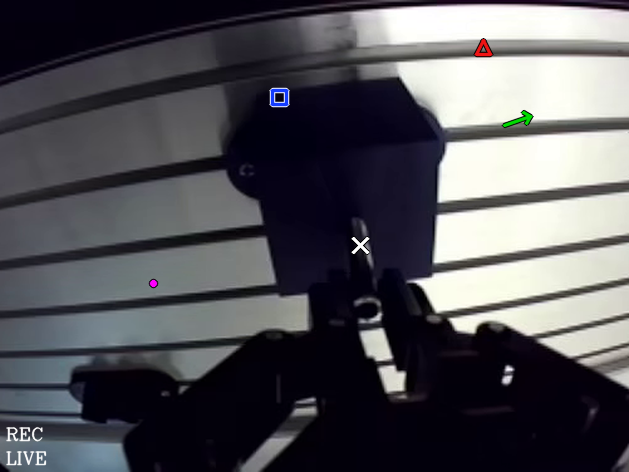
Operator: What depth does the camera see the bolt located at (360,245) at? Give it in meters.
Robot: Close to 0.188 meters.
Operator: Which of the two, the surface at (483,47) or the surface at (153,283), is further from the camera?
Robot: The more distant is the surface at (153,283).
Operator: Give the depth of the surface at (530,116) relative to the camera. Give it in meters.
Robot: Around 0.252 meters.
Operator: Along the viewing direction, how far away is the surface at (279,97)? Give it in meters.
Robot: It's 0.231 meters away.
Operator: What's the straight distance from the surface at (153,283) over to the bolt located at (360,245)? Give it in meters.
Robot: About 0.178 meters apart.
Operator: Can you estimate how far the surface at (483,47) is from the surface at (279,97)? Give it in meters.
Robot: Somewhere around 0.113 meters.
